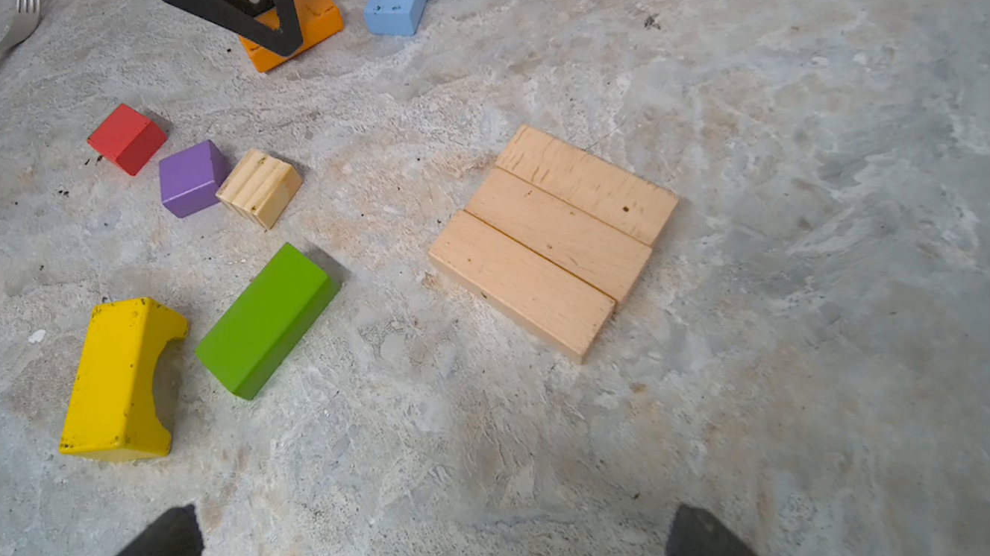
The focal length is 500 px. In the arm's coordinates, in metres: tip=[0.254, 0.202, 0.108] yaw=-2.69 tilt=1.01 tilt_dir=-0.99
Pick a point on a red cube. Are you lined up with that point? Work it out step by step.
Red cube: pixel (126, 140)
Where the gripper would land if lowered vertically: (479, 550)
Offset right in the picture ≈ -0.186 m
Offset up in the picture ≈ 0.191 m
Picture right, in the arm's axes = (cos(yaw), sin(yaw)) = (cos(-2.69), sin(-2.69)) = (-0.900, -0.436)
Picture up, in the arm's axes = (-sin(yaw), cos(yaw)) = (0.436, -0.900)
Move = offset right × picture right + offset up × picture up = -0.186 × (-0.900, -0.436) + 0.191 × (0.436, -0.900) = (0.251, -0.091) m
Target = tip + move = (0.254, 0.202) + (0.251, -0.091) = (0.505, 0.111) m
Length of the move = √(0.251² + (-0.091)²) = 0.267 m
Lined up (within 0.02 m)? 0.267 ≥ 0.02, so no
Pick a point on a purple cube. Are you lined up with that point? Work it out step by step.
Purple cube: pixel (189, 177)
Where the gripper would land if lowered vertically: (479, 550)
Offset right in the picture ≈ -0.139 m
Offset up in the picture ≈ 0.160 m
Picture right, in the arm's axes = (cos(yaw), sin(yaw)) = (cos(-2.69), sin(-2.69)) = (-0.900, -0.436)
Picture up, in the arm's axes = (-sin(yaw), cos(yaw)) = (0.436, -0.900)
Move = offset right × picture right + offset up × picture up = -0.139 × (-0.900, -0.436) + 0.160 × (0.436, -0.900) = (0.195, -0.083) m
Target = tip + move = (0.254, 0.202) + (0.195, -0.083) = (0.449, 0.119) m
Length of the move = √(0.195² + (-0.083)²) = 0.212 m
Lined up (within 0.02 m)? 0.212 ≥ 0.02, so no
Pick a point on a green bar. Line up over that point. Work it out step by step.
Green bar: pixel (268, 319)
Where the gripper would land if lowered vertically: (479, 550)
Offset right in the picture ≈ -0.085 m
Offset up in the picture ≈ 0.082 m
Picture right, in the arm's axes = (cos(yaw), sin(yaw)) = (cos(-2.69), sin(-2.69)) = (-0.900, -0.436)
Picture up, in the arm's axes = (-sin(yaw), cos(yaw)) = (0.436, -0.900)
Move = offset right × picture right + offset up × picture up = -0.085 × (-0.900, -0.436) + 0.082 × (0.436, -0.900) = (0.112, -0.037) m
Target = tip + move = (0.254, 0.202) + (0.112, -0.037) = (0.366, 0.165) m
Length of the move = √(0.112² + (-0.037)²) = 0.118 m
Lined up to begin with (within 0.02 m)? 0.118 ≥ 0.02, so no
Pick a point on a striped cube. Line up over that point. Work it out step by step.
Striped cube: pixel (257, 188)
Where the gripper would land if lowered vertically: (479, 550)
Offset right in the picture ≈ -0.100 m
Offset up in the picture ≈ 0.147 m
Picture right, in the arm's axes = (cos(yaw), sin(yaw)) = (cos(-2.69), sin(-2.69)) = (-0.900, -0.436)
Picture up, in the arm's axes = (-sin(yaw), cos(yaw)) = (0.436, -0.900)
Move = offset right × picture right + offset up × picture up = -0.100 × (-0.900, -0.436) + 0.147 × (0.436, -0.900) = (0.154, -0.089) m
Target = tip + move = (0.254, 0.202) + (0.154, -0.089) = (0.408, 0.113) m
Length of the move = √(0.154² + (-0.089)²) = 0.178 m
Lined up to begin with (within 0.02 m)? 0.178 ≥ 0.02, so no
